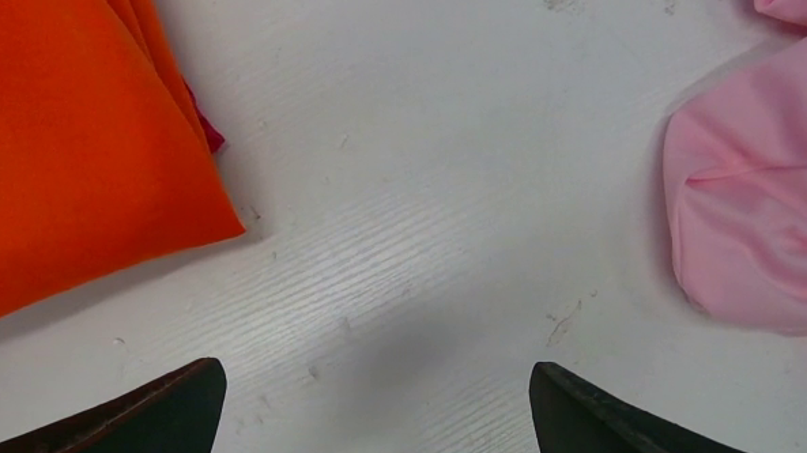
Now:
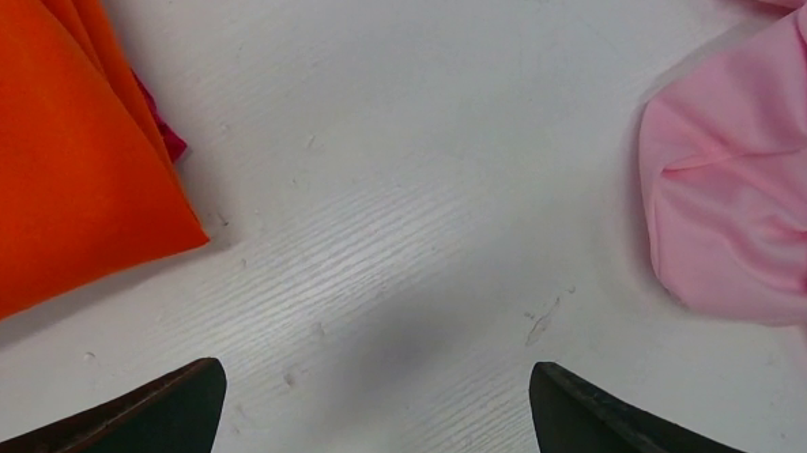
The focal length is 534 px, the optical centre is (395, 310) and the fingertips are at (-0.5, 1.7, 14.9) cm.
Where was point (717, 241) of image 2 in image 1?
[738, 250]
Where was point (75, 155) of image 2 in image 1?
[124, 141]
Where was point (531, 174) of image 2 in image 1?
[557, 180]
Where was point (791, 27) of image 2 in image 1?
out of view
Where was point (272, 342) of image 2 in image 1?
[299, 334]
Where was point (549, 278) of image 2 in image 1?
[571, 281]
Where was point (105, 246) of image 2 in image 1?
[146, 231]
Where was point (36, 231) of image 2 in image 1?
[82, 213]
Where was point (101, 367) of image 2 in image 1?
[129, 353]
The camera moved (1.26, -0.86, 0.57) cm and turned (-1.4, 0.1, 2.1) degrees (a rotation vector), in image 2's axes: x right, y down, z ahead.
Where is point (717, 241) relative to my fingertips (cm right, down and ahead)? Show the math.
Match in image 1: (738, 250)
Lens distortion: small, but the point shifts too little to triangulate reliably
Depth by eye: about 24.2 cm
Right of the camera: about 14.8 cm
Down from the camera: about -3.2 cm
From the fingertips = (right, down, depth) - fingertips = (14.8, -3.2, 24.2) - (-0.5, 1.7, 14.9) = (15.3, -4.9, 9.3) cm
Between the fingers? no
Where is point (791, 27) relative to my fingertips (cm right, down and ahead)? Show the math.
Match in image 1: out of view, so can't triangulate
Depth by eye: about 23.5 cm
Right of the camera: about 17.7 cm
Down from the camera: about -12.6 cm
From the fingertips = (right, down, depth) - fingertips = (17.7, -12.6, 23.5) - (-0.5, 1.7, 14.9) = (18.2, -14.3, 8.6) cm
Between the fingers? no
